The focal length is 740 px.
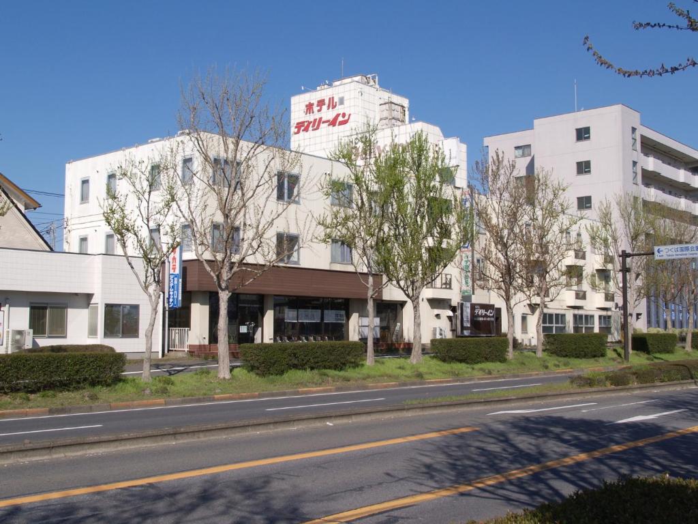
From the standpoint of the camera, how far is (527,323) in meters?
55.8

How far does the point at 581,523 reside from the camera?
19.1ft

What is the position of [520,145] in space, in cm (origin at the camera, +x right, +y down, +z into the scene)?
(1713, -1161, 7406)

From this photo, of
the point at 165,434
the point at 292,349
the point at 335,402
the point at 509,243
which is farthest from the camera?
the point at 509,243

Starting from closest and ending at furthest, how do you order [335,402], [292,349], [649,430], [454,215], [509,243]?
1. [649,430]
2. [335,402]
3. [292,349]
4. [454,215]
5. [509,243]

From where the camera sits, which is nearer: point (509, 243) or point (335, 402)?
point (335, 402)

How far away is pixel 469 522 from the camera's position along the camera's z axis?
6.60m

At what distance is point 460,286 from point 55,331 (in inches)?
1014

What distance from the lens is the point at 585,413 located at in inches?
652

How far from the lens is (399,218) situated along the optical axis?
31.5m

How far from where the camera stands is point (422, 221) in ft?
104

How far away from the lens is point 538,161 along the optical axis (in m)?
69.6

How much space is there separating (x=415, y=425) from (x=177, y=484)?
20.9ft

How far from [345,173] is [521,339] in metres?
21.7

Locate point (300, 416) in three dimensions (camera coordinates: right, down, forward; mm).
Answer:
(-902, 2859, 13727)

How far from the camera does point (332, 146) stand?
56.4 meters

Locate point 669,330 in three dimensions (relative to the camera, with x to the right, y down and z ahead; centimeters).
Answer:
(2457, 525, 5678)

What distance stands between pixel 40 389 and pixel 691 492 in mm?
17574

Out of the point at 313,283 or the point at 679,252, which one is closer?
the point at 679,252

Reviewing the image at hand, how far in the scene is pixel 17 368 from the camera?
19328 mm

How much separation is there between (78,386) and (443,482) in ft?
47.0

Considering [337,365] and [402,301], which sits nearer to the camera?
[337,365]

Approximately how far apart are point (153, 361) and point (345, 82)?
34193 mm
